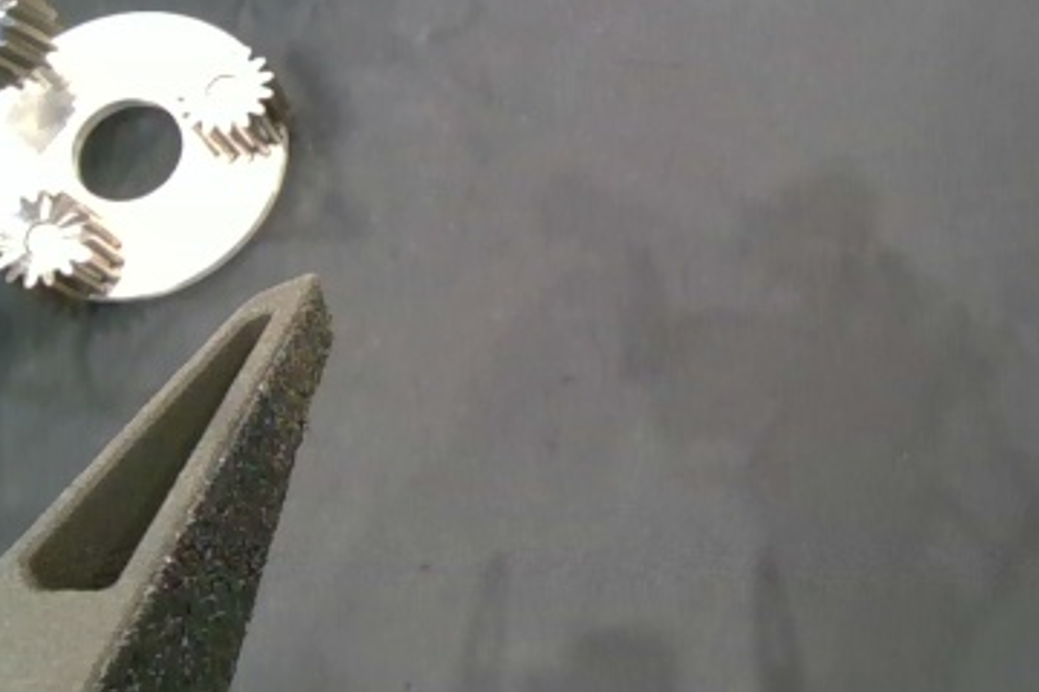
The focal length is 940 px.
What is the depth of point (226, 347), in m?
0.106
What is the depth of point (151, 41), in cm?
43.1
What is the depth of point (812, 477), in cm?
38.0
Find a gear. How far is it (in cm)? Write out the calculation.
Location: (56, 246)
Endpoints: (34, 287), (89, 210)
Size in pixels = √((89 − 34)² + (287 − 210)²) = 95 px
Physical size ≈ 4.0 cm
Distance from the camera = focal length × physical size ÷ size in pixels = 940 × 4.0 ÷ 95 = 39.6 cm
